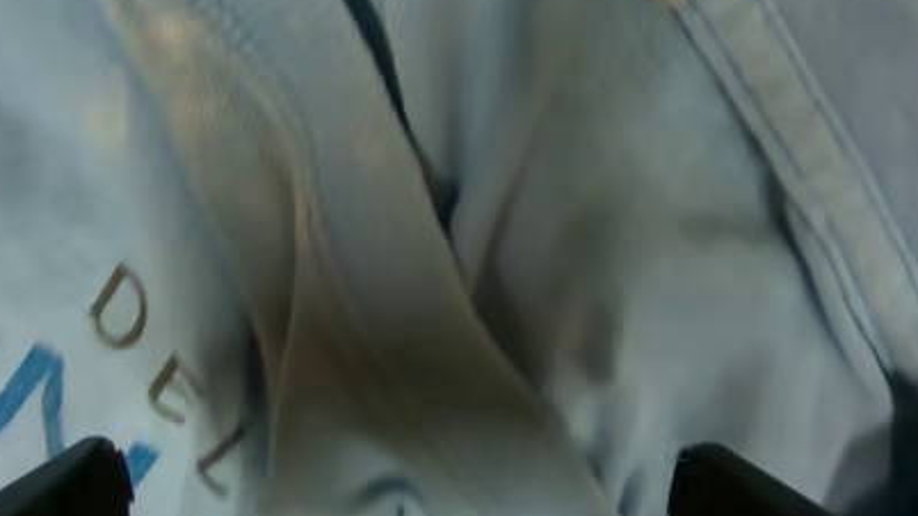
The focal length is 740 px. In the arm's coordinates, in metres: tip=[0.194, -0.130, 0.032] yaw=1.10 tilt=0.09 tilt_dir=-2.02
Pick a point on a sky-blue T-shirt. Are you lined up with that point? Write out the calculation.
Sky-blue T-shirt: at (428, 213)
Spot straight below the gripper: (413, 342)
Error right in the image ≈ 0.002 m
Error up in the image ≈ 0.022 m
Image right, in the arm's axes = (cos(yaw), sin(yaw)) = (cos(1.10), sin(1.10)) = (0.454, 0.891)
Image up, in the arm's axes = (-sin(yaw), cos(yaw)) = (-0.891, 0.454)
Move = error right * image right + error up * image up = 0.002 * (0.454, 0.891) + 0.022 * (-0.891, 0.454) = (-0.019, 0.012) m
Goal = tip + move = (0.194, -0.130) + (-0.019, 0.012) = (0.175, -0.118) m
Distance to move = sqrt((-0.019)^2 + 0.012^2) = 0.022 m
Lined up (within 0.02 m)? 0.022 >= 0.02, so no
